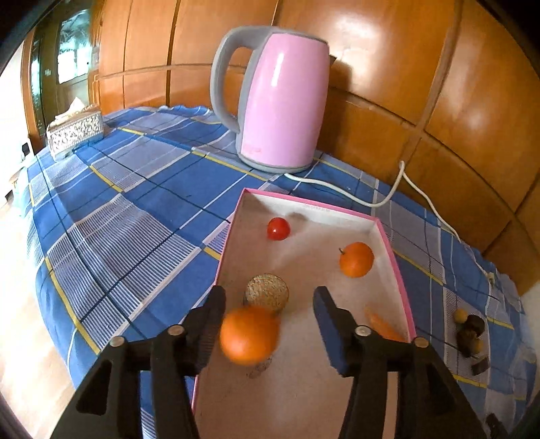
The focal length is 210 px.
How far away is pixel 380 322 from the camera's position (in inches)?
6.80

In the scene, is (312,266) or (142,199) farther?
(142,199)

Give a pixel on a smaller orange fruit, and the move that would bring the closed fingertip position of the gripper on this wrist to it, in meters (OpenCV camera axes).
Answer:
(356, 259), offset (0.090, -0.010, 0.066)

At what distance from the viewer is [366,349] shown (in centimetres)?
6.0

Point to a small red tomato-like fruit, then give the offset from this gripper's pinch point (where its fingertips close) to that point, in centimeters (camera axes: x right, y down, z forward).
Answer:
(278,229), offset (1.2, -4.1, 9.2)

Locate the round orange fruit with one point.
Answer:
(249,335)

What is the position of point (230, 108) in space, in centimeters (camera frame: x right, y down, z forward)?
(-10.8, -35.7, 50.3)

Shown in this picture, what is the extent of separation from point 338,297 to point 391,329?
6.8 cm

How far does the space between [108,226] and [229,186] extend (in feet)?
0.59

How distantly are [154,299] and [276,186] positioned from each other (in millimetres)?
230

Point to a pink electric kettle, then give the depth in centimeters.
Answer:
[280,101], 25.6 centimeters

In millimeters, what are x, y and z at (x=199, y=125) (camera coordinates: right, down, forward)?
(-175, -277, 454)

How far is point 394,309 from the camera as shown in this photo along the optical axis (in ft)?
0.61

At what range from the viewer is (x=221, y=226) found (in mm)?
240

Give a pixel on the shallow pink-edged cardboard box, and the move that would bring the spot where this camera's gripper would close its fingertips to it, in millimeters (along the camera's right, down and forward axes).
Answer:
(395, 267), offset (147, 2, 75)

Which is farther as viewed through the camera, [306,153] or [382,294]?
[306,153]

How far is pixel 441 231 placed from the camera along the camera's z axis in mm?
332

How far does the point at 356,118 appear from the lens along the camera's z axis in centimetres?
37.8

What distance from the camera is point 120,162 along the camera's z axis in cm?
31.1

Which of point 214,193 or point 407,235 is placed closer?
point 214,193

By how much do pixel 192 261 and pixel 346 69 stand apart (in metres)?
0.47

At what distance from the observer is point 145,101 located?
60.9 cm
